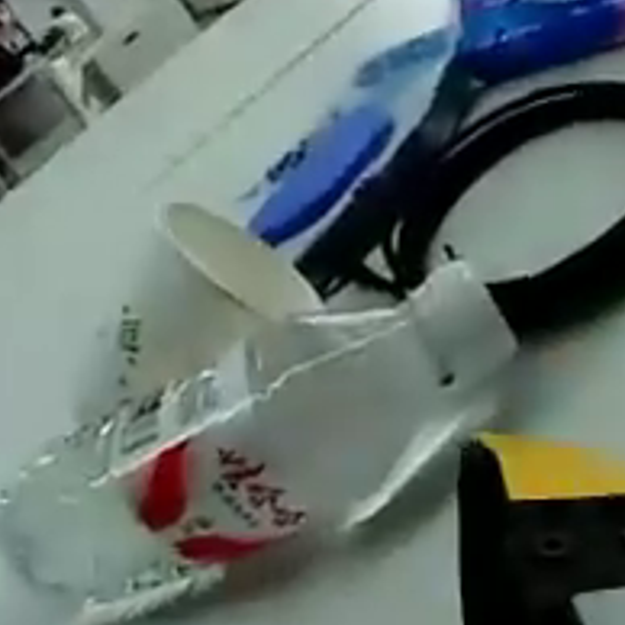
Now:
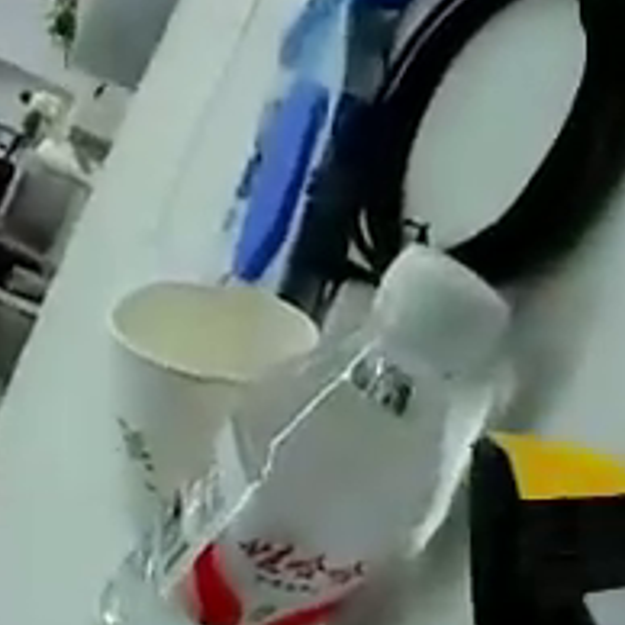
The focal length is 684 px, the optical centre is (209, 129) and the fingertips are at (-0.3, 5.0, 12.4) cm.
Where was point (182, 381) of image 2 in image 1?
[209, 292]
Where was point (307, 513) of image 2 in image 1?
[288, 444]
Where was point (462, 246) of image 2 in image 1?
[492, 284]
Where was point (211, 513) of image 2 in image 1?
[199, 410]
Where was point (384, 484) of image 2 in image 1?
[357, 450]
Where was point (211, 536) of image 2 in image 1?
[191, 431]
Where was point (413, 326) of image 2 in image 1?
[442, 324]
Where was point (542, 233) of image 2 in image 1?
[564, 302]
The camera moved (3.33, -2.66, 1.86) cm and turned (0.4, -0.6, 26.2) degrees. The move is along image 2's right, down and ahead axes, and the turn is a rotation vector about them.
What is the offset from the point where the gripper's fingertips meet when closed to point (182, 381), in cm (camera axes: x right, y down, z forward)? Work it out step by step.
Match in image 1: (209, 292)
Lens distortion: small
Corrected for the turn = (209, 292) rotated by (-0.4, 0.6, -26.2) degrees = (289, 279)
Parallax in x = 289 - 182 = 107 px
Pixels from centre = 289 - 209 = 80 px
Depth = (focal length * move right - pixels from centre * move ahead) / parallax = (684 * 3.33 - 80 * 1.86) / 107 = (2277.72 - 148.8) / 107 = 2128.92 / 107 = 19.9 cm
Right of the camera ~ -0.8 cm
Down from the camera ~ 7.7 cm
Offset = (right, down, depth) - fingertips = (-0.8, 7.7, 19.9) - (-0.3, 5.0, 12.4) = (-0.5, 2.7, 7.5) cm
If I closed now, would that point be between the fingertips? no
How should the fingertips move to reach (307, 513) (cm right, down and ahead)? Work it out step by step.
Match in image 1: (288, 444)
Lens distortion: too large to triangulate
Depth by eye ~ 14.3 cm
Right of the camera ~ 2.3 cm
Down from the camera ~ 9.1 cm
Offset = (right, down, depth) - fingertips = (2.3, 9.1, 14.3) - (-0.3, 5.0, 12.4) = (2.6, 4.1, 1.9) cm
If I closed now, would that point be between the fingertips? no
